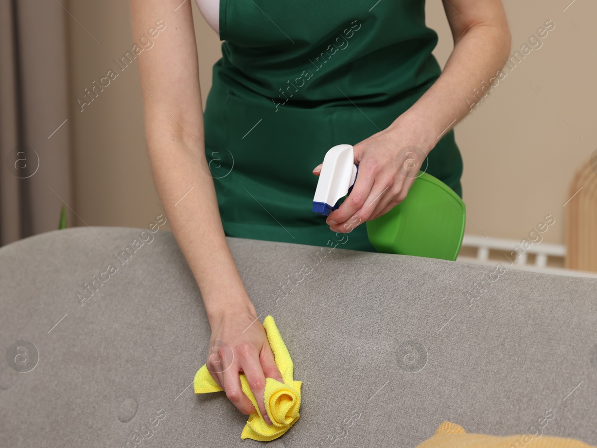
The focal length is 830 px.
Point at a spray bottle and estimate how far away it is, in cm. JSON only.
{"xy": [404, 220], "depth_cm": 95.8}
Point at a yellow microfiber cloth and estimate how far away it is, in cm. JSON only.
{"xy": [272, 393], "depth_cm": 85.3}
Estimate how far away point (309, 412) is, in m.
0.89
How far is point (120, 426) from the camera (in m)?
0.96
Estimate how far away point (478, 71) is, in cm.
97.2
